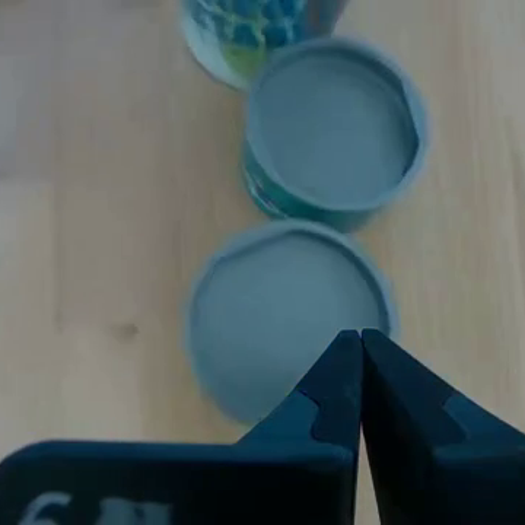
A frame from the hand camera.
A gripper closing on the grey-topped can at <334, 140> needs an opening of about 6.3 centimetres.
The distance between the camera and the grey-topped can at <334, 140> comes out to 16.6 centimetres.
